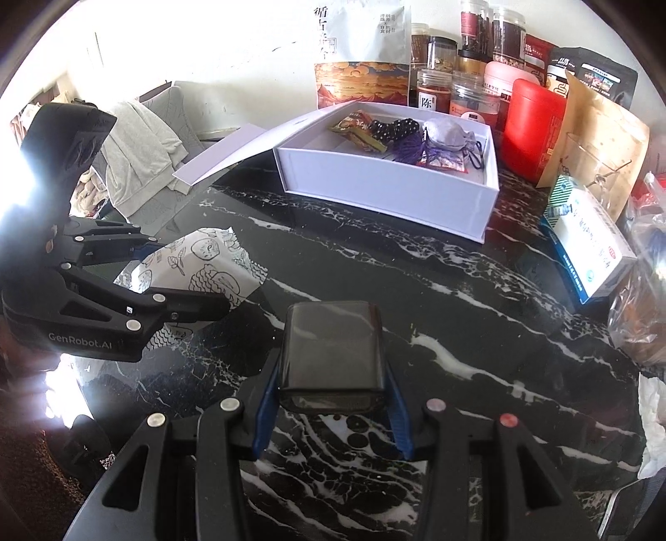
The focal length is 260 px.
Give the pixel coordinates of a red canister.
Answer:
(533, 129)

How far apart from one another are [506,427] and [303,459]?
11.7 cm

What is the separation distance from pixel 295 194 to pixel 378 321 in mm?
222

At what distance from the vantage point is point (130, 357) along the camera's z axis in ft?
0.277

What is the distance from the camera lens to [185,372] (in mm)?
167

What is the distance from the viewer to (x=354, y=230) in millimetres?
236

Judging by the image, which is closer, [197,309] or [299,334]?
[299,334]

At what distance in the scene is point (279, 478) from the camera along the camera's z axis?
4.75 inches

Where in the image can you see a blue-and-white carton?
(591, 250)

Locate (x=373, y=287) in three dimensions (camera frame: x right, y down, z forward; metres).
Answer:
(0.033, 0.000, 0.196)

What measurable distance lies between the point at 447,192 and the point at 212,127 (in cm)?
105.0

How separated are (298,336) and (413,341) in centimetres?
9.6

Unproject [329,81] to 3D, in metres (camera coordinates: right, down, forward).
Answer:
(-0.002, -0.369, 0.349)

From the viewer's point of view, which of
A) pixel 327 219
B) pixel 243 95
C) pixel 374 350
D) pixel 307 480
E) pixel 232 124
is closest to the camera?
pixel 374 350

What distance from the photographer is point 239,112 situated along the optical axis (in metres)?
0.726

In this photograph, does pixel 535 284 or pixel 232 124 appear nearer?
pixel 535 284

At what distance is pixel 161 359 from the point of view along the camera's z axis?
0.174 metres

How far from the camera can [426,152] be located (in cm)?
26.5

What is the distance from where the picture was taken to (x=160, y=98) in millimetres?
594
